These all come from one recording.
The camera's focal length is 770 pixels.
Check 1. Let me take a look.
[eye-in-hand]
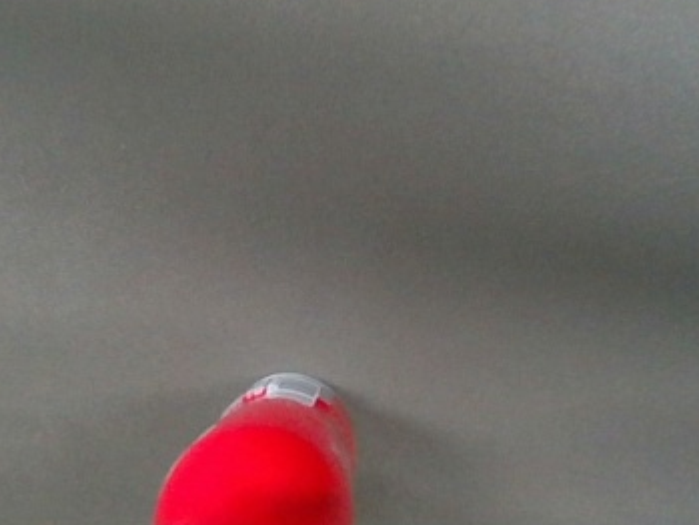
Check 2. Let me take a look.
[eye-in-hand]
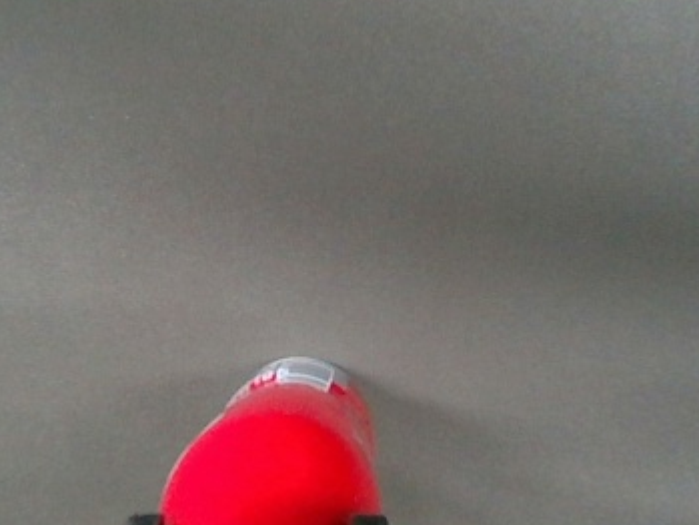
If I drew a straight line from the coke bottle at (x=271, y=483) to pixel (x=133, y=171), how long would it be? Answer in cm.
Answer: 16.0
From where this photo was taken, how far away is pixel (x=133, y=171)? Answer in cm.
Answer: 27.1
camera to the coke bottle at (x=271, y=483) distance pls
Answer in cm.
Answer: 14.5
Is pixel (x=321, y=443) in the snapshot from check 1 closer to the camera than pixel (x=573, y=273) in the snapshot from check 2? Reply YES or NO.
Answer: YES.
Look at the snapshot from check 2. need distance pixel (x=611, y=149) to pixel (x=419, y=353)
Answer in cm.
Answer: 9.8
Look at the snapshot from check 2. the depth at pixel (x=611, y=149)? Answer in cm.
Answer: 27.7
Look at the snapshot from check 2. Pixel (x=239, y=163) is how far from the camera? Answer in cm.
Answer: 27.2
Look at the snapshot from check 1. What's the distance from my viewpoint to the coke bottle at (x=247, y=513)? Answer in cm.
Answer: 15.8
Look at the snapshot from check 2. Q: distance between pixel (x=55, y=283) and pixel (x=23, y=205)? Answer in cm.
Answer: 3.0
